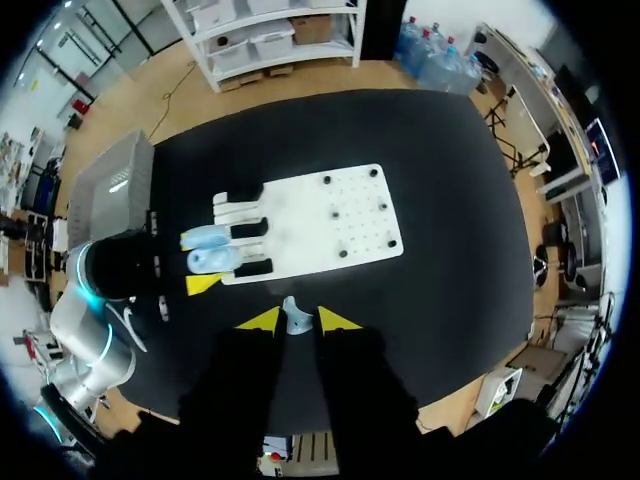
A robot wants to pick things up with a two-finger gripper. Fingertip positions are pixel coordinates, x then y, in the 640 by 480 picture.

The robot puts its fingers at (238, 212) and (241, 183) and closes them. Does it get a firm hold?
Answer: Yes

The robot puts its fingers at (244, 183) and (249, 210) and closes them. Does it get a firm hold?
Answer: Yes

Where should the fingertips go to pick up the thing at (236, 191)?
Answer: [[247, 183], [248, 209]]

